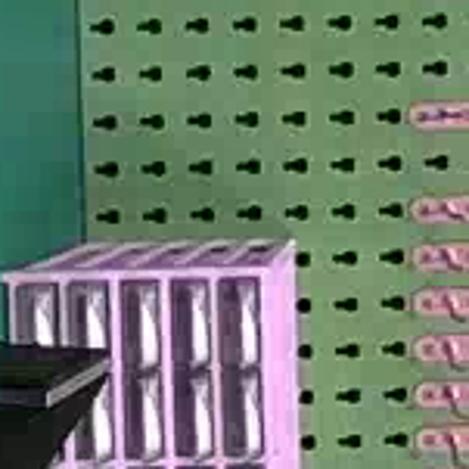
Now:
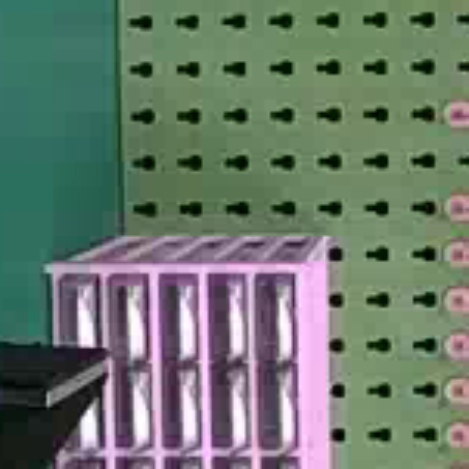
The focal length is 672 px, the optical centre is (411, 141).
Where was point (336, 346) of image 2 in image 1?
[305, 351]
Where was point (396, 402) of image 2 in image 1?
[365, 407]
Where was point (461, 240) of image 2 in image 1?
[428, 242]
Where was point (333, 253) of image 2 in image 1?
[301, 258]
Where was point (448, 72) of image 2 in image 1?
[413, 75]
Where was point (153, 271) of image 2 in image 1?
[113, 277]
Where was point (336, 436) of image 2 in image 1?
[306, 443]
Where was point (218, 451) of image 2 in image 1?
[182, 461]
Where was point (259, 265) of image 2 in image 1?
[222, 269]
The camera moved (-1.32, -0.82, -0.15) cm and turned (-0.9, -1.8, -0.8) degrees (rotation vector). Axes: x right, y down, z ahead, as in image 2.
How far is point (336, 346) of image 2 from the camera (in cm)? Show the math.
Match in image 1: (305, 351)
Lens distortion: small
Without the rotation = (305, 351) rotated by (0.9, 1.8, 0.8) degrees = (324, 337)
Shift in x = 324 - 336 = -12 px
Pixels from centre = 324 - 411 = -87 px
Depth = (focal length * move right - pixels from centre * move ahead) / shift = (672 * (-1.32) - (-87) * (-0.15)) / (-12) = (-887.04 - 13.05) / (-12) = -900.09 / (-12) = 75.0 cm
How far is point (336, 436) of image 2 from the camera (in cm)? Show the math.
Match in image 1: (306, 443)
Lens distortion: small
Without the rotation = (306, 443) rotated by (0.9, 1.8, 0.8) degrees = (324, 428)
Shift in x = 324 - 336 = -12 px
Pixels from centre = 324 - 411 = -87 px
Depth = (focal length * move right - pixels from centre * move ahead) / shift = (672 * (-1.32) - (-87) * (-0.15)) / (-12) = (-887.04 - 13.05) / (-12) = -900.09 / (-12) = 75.0 cm
